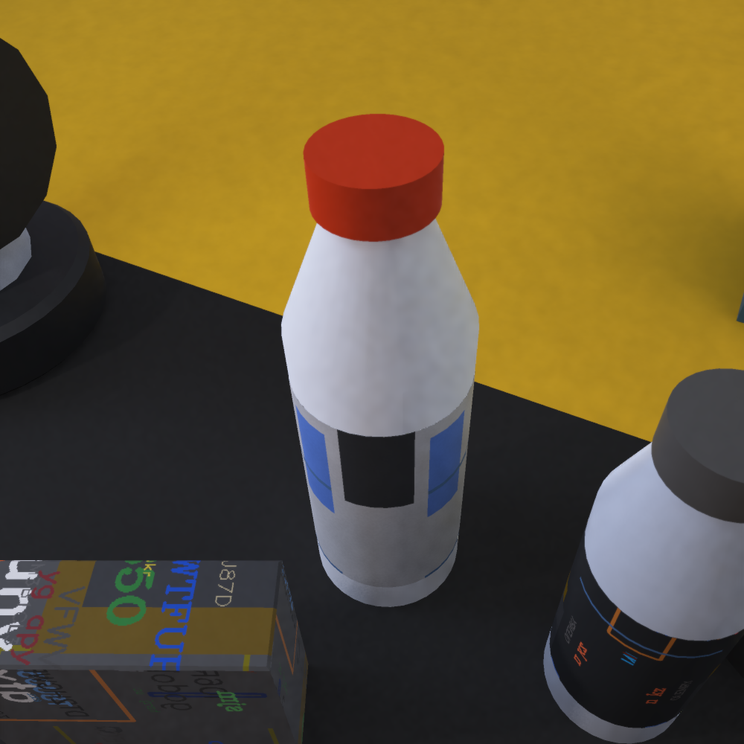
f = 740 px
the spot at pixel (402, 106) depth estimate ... 2023 mm.
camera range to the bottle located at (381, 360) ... 172 mm.
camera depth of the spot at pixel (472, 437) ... 310 mm.
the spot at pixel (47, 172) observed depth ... 310 mm.
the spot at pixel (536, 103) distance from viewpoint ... 2006 mm.
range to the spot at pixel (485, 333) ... 1414 mm.
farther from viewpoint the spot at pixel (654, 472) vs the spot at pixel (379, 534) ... The spot at pixel (379, 534).
